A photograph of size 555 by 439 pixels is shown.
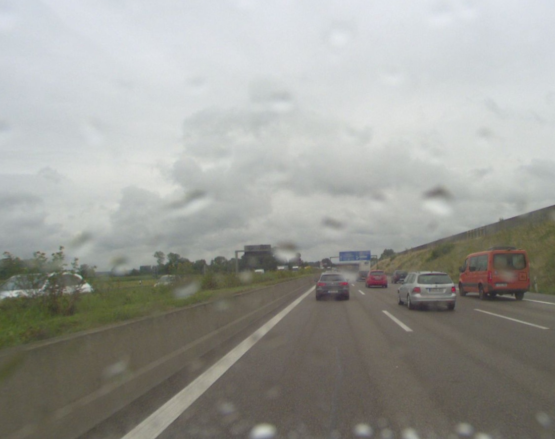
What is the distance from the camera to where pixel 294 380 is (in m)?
6.44

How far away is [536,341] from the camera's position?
30.4 ft

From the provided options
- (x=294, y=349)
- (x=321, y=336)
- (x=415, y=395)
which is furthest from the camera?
(x=321, y=336)

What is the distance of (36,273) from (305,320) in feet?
26.9

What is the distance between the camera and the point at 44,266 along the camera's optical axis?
791cm

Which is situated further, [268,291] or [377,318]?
[268,291]

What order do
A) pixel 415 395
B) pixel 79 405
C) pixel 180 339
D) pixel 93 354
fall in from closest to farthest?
pixel 79 405 < pixel 93 354 < pixel 415 395 < pixel 180 339

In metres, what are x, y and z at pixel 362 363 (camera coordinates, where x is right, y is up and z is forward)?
(1.37, -2.27, 7.35)

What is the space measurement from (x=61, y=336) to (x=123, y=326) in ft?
2.93

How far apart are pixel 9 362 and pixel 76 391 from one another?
932 mm

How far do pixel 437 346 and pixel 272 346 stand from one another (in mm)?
3269

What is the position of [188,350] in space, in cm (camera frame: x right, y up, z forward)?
(-143, -216, 800)

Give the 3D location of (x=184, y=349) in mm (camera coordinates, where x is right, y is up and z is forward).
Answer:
(-1469, -2099, 7867)

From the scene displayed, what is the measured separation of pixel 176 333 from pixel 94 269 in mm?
2111

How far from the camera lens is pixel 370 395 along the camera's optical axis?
5478mm

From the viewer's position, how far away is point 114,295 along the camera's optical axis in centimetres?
1069

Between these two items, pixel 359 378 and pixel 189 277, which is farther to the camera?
pixel 189 277

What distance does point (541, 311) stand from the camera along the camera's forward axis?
1536 centimetres

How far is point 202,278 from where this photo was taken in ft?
60.9

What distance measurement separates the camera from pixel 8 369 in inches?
154

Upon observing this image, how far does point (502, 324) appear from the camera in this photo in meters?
12.2

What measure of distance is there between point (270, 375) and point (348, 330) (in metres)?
5.34

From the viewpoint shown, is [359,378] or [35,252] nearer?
[359,378]
